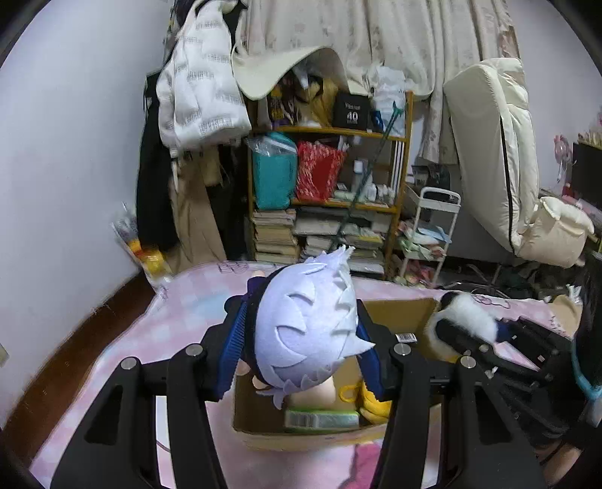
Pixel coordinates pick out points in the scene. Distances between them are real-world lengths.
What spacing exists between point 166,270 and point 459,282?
1.54m

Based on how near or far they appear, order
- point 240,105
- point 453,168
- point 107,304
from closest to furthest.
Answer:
point 240,105, point 107,304, point 453,168

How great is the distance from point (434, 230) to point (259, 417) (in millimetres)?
1042

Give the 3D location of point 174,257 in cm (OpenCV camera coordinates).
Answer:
(-58.1, 5.7, 99.0)

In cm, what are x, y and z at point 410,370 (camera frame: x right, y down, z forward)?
(3.7, 4.1, 6.1)

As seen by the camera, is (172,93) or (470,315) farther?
(172,93)

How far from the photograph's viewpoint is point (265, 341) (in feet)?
0.30

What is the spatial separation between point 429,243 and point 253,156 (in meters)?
0.83

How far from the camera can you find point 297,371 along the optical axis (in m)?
0.09

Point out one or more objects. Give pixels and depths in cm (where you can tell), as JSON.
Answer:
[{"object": "green-edged packet", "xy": [322, 418]}, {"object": "lavender-haired doll", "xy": [309, 331], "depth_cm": 8.6}]

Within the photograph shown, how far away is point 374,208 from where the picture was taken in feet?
3.27

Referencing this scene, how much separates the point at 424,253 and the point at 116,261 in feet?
4.64

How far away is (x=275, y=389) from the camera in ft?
0.31

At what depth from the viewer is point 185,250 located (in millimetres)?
1019

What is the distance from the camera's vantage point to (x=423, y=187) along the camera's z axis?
789 millimetres

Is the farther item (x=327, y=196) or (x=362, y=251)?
(x=362, y=251)

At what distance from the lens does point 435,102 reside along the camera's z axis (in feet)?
2.73

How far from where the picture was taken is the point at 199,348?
0.237 feet
